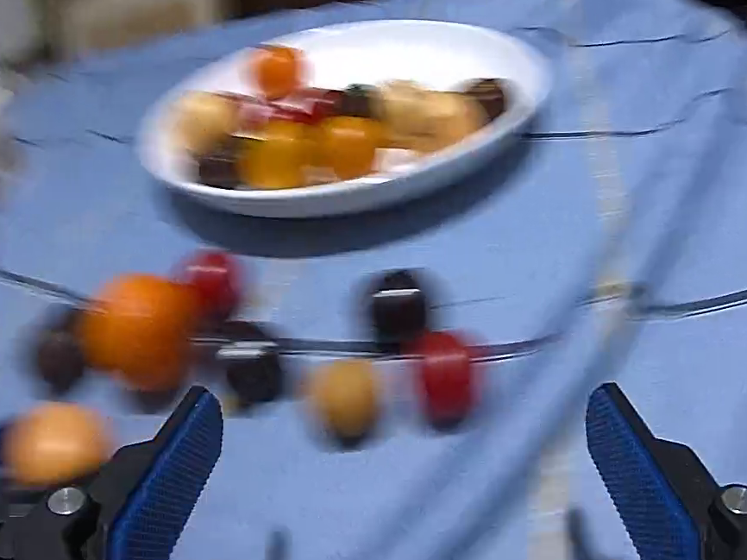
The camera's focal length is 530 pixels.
Give me the range from the camera to the white dish seen at [434, 53]. A rough figure will do.
Answer: 15 inches from the camera.
Let me know the depth of the red tomato seen at [443, 364]. A rough figure will do.
Answer: 7 inches.
2 inches: is the red tomato seen at [443, 364] wider than that?
Answer: no
